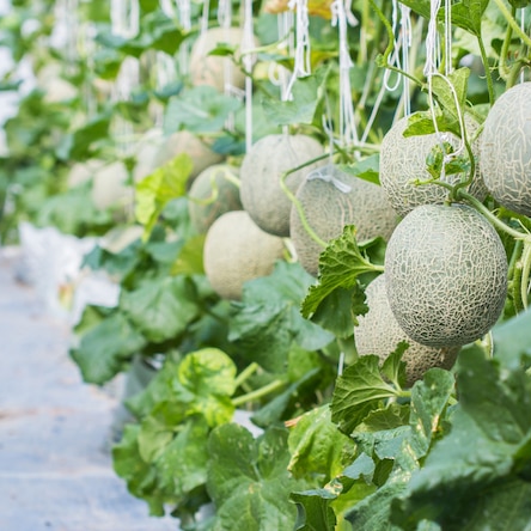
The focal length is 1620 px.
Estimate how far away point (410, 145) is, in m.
1.762
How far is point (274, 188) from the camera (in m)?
2.168
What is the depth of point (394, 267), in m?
1.681
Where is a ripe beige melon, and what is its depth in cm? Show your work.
Location: (391, 334)
Edges: (365, 294), (449, 368)
Size in the image = sqrt((449 - 365)^2 + (368 - 294)^2) = 112 px
True size: about 13.1 cm
Depth = focal length * true size / size in the image = 1620 * 13.1 / 112 = 189.5 cm
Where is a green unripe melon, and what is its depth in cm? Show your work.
Location: (445, 275)
Edges: (440, 205), (450, 346)
Size in the image = sqrt((450 - 440)^2 + (346 - 205)^2) = 141 px
True size: about 14.5 cm
Depth = focal length * true size / size in the image = 1620 * 14.5 / 141 = 166.6 cm
